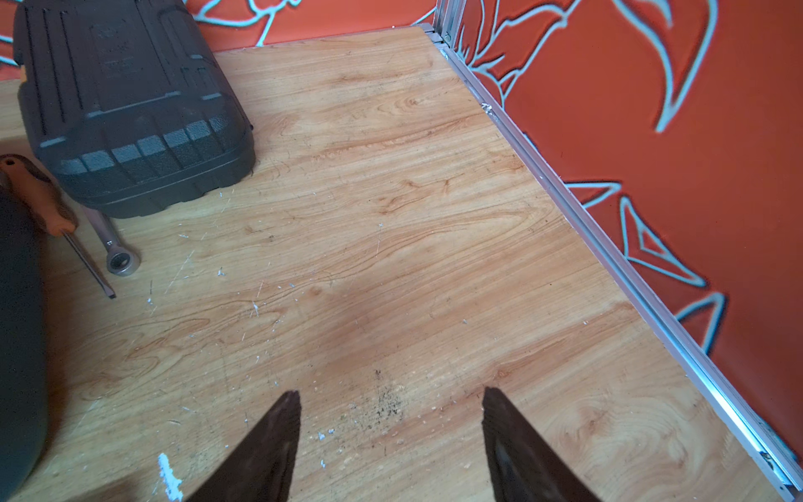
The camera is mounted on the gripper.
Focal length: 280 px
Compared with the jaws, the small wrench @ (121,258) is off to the left.
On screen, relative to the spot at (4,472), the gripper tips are higher.
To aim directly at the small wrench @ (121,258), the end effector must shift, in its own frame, down.
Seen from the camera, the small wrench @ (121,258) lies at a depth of 22.6 cm.
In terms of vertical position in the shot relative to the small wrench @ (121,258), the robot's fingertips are further down.
